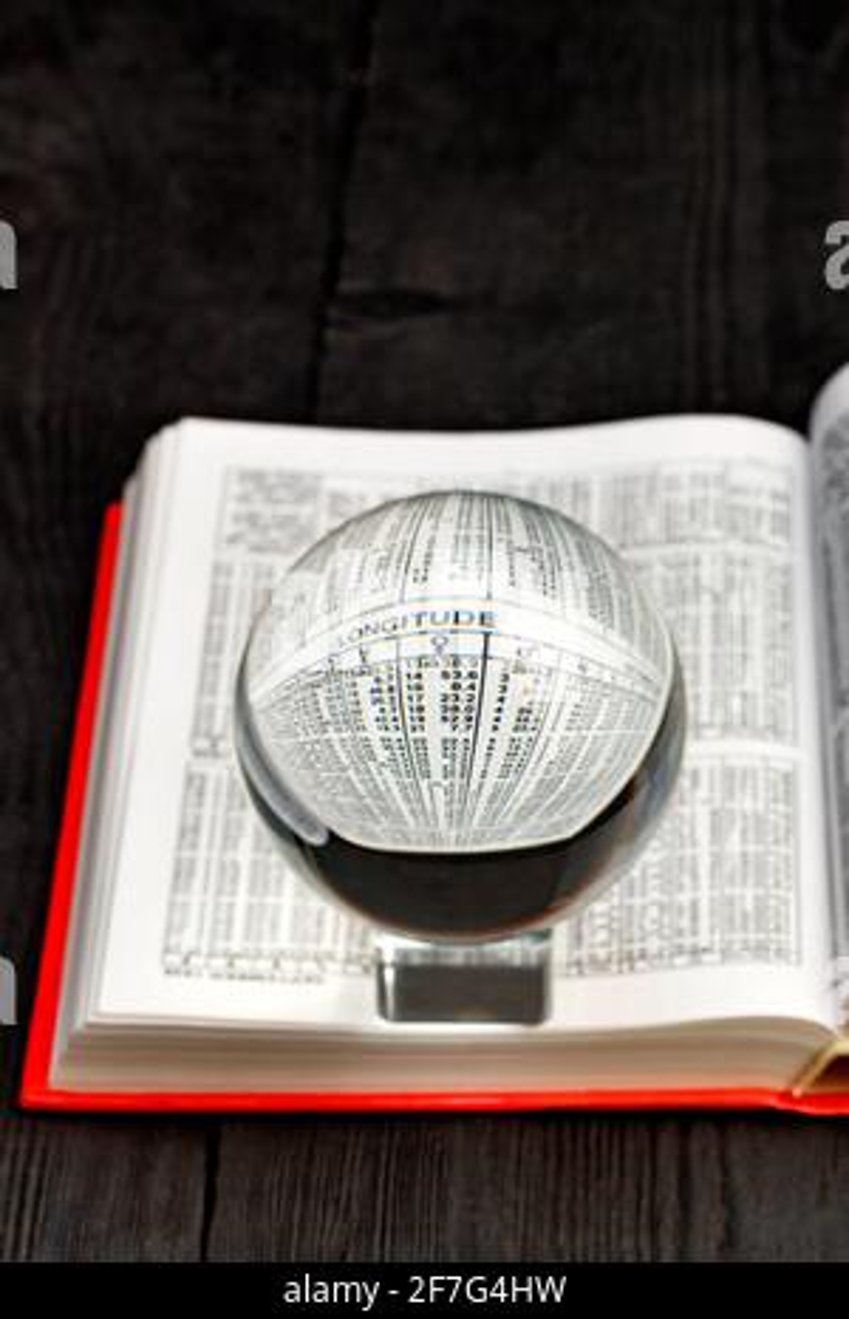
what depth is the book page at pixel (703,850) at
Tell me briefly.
The depth is 57.3cm.
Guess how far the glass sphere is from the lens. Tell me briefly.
Looks like 49.6cm.
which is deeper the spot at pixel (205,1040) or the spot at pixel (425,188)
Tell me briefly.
It's the spot at pixel (425,188).
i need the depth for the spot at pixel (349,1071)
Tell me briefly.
Roughly 56.3cm.
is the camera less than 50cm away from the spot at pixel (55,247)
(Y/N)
N
